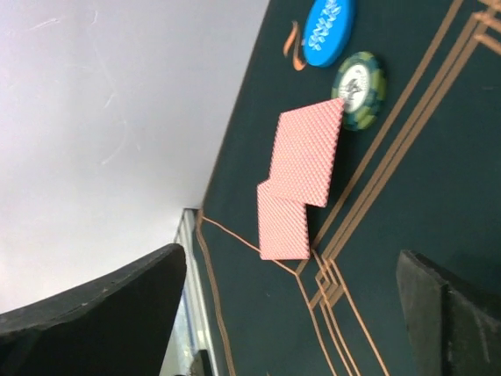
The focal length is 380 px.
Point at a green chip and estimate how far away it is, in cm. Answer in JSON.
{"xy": [359, 87], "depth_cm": 20.6}
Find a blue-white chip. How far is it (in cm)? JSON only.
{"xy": [328, 26], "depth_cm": 23.8}
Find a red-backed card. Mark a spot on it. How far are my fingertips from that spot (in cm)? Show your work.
Where the fingertips would meet: pixel (289, 254), depth ≈ 14.9 cm
Red-backed card: pixel (307, 132), depth ≈ 24.7 cm
Ahead = object depth − fingertip depth = 24.7 − 14.9 = 9.8 cm
Right of the fingertips ≈ 0.8 cm
Down from the fingertips ≈ -6.8 cm
Straight-line distance = √(ahead² + right² + down²) = √(9.8² + 0.8² + (-6.8)²) = 12.0 cm
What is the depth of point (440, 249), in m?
0.162
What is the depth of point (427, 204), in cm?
16.9
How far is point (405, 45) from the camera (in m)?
0.186
